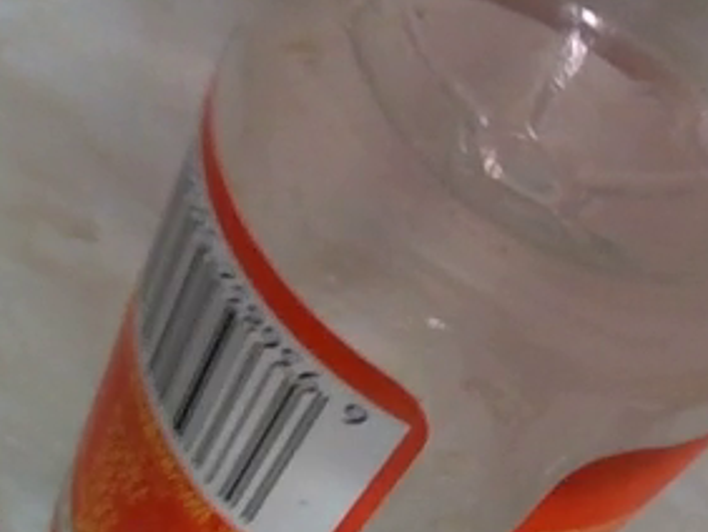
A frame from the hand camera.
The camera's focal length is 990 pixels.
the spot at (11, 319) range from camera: 0.18 meters
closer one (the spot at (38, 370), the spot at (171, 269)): the spot at (171, 269)
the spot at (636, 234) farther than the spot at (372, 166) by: 0.05 meters
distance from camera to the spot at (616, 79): 0.12 meters
